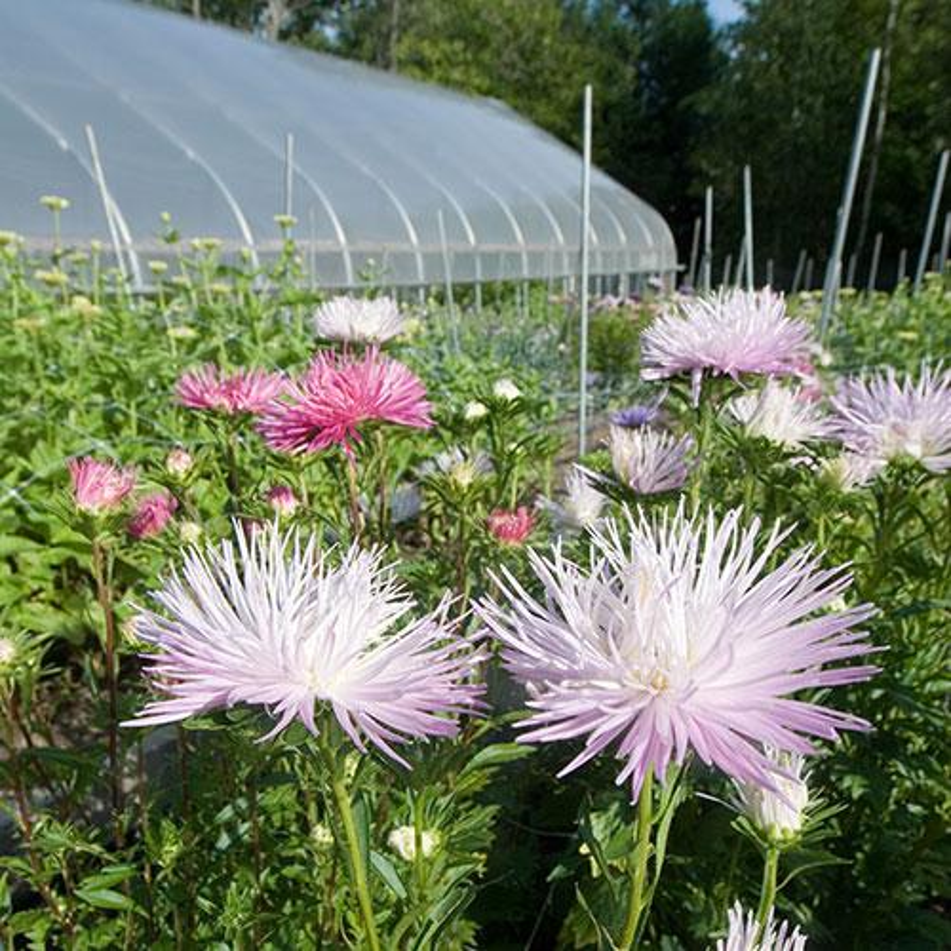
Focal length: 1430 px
Operator: The surface at x=725, y=333 vs the surface at x=562, y=718: is the first one farther from the camera?
1. Yes
2. No
Robot: 1
Operator: Which sits closer to the camera, the surface at x=0, y=659 or the surface at x=394, y=662, in this frame?
1. the surface at x=0, y=659
2. the surface at x=394, y=662
Robot: 2
Operator: Between the green stem at x=767, y=889 and the pink aster flower at x=679, y=647, how far is it?
1. 2.2 inches
2. 22.8 inches
3. 10.5 inches
4. 4.8 inches
Robot: 4
Operator: What distance is the pink aster flower at x=679, y=647 from the camera at?
1. 33.1 inches
2. 17.6 inches
Robot: 2
Operator: distance camera the green stem at x=767, y=889
1. 12.4 inches
2. 33.0 inches
3. 20.2 inches
4. 7.6 inches
Robot: 3
Operator: How far are the surface at x=725, y=333 and the surface at x=0, y=659 from each other?
1. 22.5 inches
2. 62.2 inches
3. 13.5 inches
4. 37.4 inches
Robot: 3
